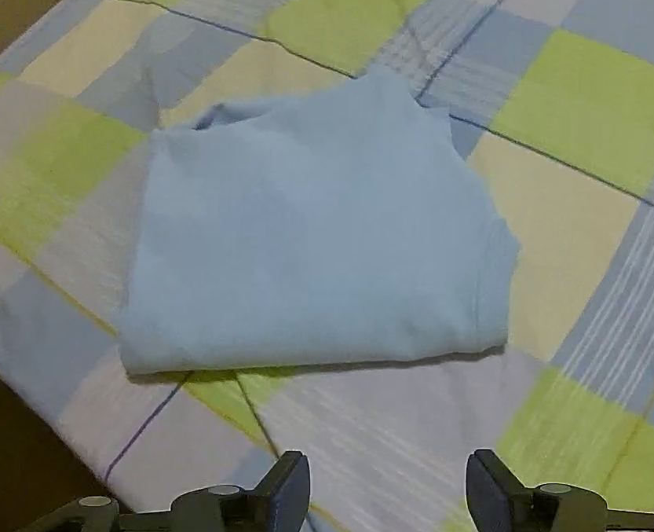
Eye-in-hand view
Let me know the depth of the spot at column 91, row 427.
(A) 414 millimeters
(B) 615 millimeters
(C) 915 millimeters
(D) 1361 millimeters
(A) 414 millimeters
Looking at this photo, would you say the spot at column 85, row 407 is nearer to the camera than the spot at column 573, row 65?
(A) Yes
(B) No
(A) Yes
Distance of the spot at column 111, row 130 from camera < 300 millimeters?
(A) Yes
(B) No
(B) No
